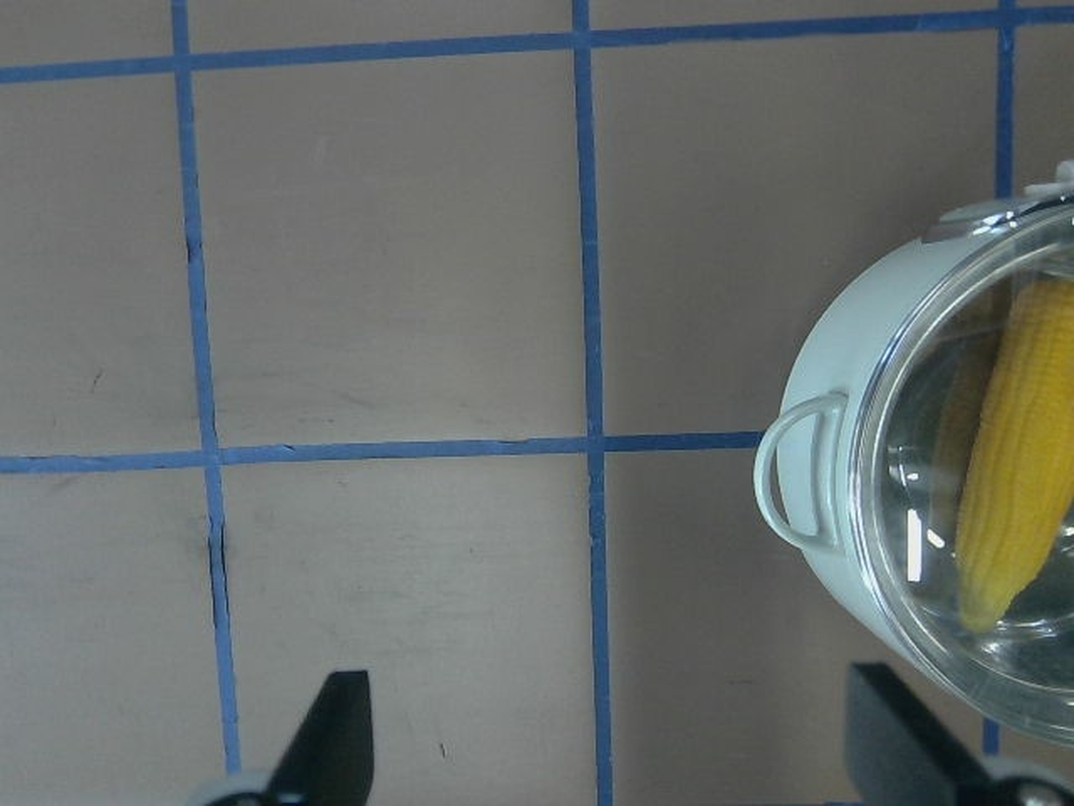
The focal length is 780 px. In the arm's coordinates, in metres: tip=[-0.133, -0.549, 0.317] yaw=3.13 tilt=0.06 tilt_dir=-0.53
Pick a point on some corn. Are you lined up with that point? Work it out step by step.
Corn: at (1019, 477)
Going straight down, the gripper lands at: (590, 461)
Gap right in the picture ≈ 0.208 m
Gap up in the picture ≈ 0.003 m
Picture right, in the arm's axes = (cos(yaw), sin(yaw)) = (cos(3.13), sin(3.13)) = (-1.000, 0.012)
Picture up, in the arm's axes = (-sin(yaw), cos(yaw)) = (-0.012, -1.000)
Move = gap right * picture right + gap up * picture up = 0.208 * (-1.000, 0.012) + 0.003 * (-0.012, -1.000) = (-0.208, -0.001) m
Target = tip + move = (-0.133, -0.549) + (-0.208, -0.001) = (-0.341, -0.550) m
Length of the move = sqrt((-0.208)^2 + (-0.001)^2) = 0.208 m
Lined up (within 0.02 m)? 0.208 >= 0.02, so no
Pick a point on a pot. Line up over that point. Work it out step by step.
Pot: at (903, 343)
Going straight down, the gripper lands at: (590, 461)
Gap right in the picture ≈ 0.130 m
Gap up in the picture ≈ 0.070 m
Picture right, in the arm's axes = (cos(yaw), sin(yaw)) = (cos(3.13), sin(3.13)) = (-1.000, 0.012)
Picture up, in the arm's axes = (-sin(yaw), cos(yaw)) = (-0.012, -1.000)
Move = gap right * picture right + gap up * picture up = 0.130 * (-1.000, 0.012) + 0.070 * (-0.012, -1.000) = (-0.131, -0.068) m
Target = tip + move = (-0.133, -0.549) + (-0.131, -0.068) = (-0.264, -0.617) m
Length of the move = sqrt((-0.131)^2 + (-0.068)^2) = 0.148 m
Lined up to begin with (within 0.02 m)? 0.148 >= 0.02, so no
